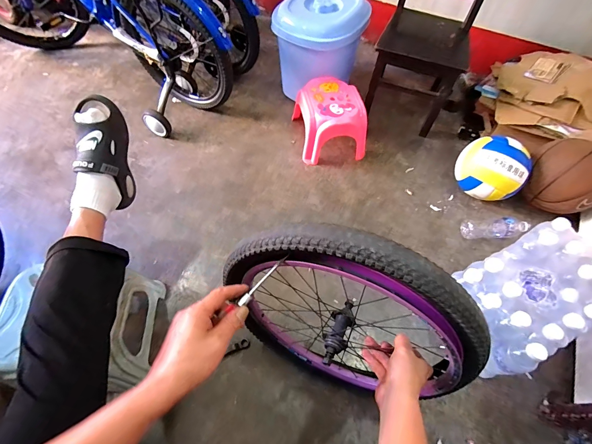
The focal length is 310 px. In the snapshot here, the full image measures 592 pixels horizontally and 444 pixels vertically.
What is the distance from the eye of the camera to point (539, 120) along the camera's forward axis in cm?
107.0

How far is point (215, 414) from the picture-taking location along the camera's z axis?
2.375 ft

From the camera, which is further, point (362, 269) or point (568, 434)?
point (568, 434)

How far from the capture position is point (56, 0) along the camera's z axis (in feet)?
4.574

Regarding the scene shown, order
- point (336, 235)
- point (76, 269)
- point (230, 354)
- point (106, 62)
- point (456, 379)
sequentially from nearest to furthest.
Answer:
point (336, 235) < point (456, 379) < point (76, 269) < point (230, 354) < point (106, 62)

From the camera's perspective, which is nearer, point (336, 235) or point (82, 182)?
point (336, 235)

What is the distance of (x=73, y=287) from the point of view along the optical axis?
1.885ft

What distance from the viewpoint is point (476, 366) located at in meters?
0.508

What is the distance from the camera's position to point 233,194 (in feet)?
3.475

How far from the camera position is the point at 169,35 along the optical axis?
108.3 centimetres

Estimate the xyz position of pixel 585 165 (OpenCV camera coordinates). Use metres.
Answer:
(0.834, -0.162, 0.898)

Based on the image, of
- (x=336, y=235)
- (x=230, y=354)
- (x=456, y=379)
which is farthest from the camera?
(x=230, y=354)

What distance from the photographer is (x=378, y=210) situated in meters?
1.043

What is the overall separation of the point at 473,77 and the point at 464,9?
27.0 centimetres

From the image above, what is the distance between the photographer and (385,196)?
108.0 centimetres

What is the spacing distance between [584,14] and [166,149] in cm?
159.6

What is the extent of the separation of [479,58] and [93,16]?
1555 mm

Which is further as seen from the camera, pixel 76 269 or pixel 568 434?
pixel 568 434

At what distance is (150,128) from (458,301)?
44.73 inches

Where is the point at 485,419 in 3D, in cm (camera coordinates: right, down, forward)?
(45.1, 46.9, 74.2)

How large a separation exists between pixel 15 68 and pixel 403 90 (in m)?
1.727

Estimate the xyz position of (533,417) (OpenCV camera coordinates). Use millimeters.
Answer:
(568, 468, 745)

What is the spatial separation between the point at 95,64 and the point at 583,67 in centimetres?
196.2
